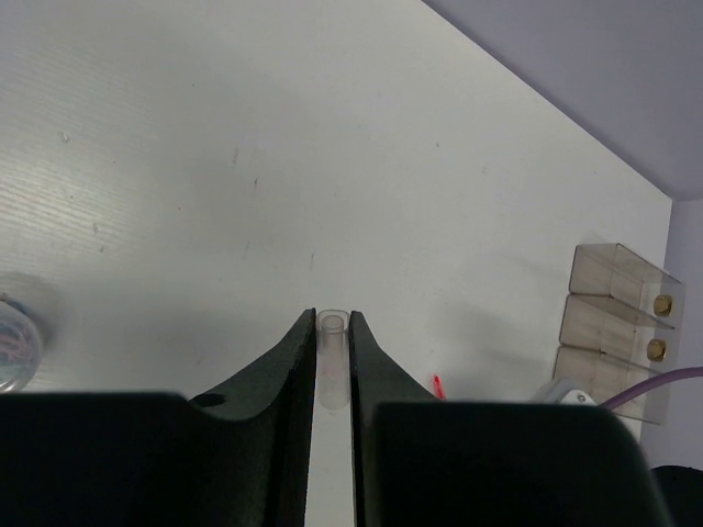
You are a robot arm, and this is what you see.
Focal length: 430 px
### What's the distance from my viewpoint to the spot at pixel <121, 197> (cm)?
Around 32.1 centimetres.

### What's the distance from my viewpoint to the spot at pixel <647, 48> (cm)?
Around 48.1 centimetres.

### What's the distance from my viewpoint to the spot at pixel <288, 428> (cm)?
Around 8.2 centimetres.

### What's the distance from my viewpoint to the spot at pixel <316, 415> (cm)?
Around 41.4 centimetres.

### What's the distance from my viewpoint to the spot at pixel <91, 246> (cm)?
Around 31.1 centimetres.

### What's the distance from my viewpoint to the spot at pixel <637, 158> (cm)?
Around 71.8 centimetres.

